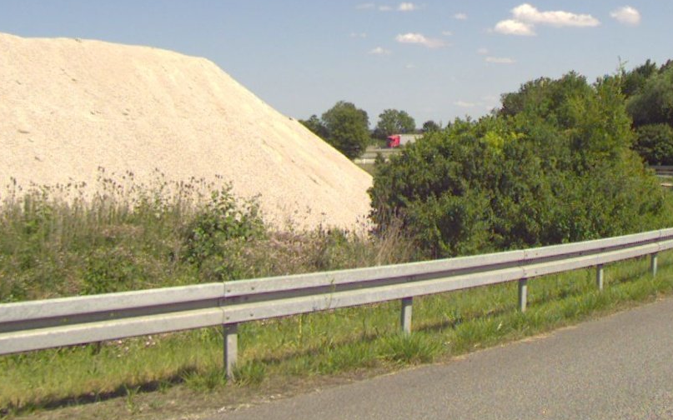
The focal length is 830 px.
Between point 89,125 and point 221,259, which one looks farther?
point 89,125

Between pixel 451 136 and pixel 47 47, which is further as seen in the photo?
pixel 47 47

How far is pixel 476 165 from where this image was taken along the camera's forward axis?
22.2 m

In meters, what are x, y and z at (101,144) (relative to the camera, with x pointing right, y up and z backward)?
(-9.04, 2.45, -32.18)

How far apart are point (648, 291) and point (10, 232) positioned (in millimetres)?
11579

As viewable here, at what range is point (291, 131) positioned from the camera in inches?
1565

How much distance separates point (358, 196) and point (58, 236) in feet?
73.9

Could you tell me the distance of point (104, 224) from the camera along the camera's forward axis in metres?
16.9

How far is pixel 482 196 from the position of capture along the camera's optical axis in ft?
59.3

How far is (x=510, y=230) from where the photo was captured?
61.8ft

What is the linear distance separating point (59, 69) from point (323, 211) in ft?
41.8

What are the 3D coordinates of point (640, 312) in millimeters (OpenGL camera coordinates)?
(3440, -1112, -9324)

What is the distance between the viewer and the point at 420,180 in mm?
22551

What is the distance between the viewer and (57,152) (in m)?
30.7

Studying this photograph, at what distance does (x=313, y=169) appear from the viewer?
37.2 m

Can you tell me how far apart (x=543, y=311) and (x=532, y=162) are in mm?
13112

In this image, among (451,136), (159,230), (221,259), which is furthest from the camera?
(451,136)

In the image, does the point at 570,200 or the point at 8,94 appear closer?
the point at 570,200

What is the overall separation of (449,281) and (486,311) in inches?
73.2

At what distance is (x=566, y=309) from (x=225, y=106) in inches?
1223

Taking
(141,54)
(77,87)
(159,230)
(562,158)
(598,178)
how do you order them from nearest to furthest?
(159,230), (598,178), (562,158), (77,87), (141,54)

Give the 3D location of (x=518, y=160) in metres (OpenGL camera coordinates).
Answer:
(4.69, 1.24, -21.16)

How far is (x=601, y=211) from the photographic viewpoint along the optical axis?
54.9 feet
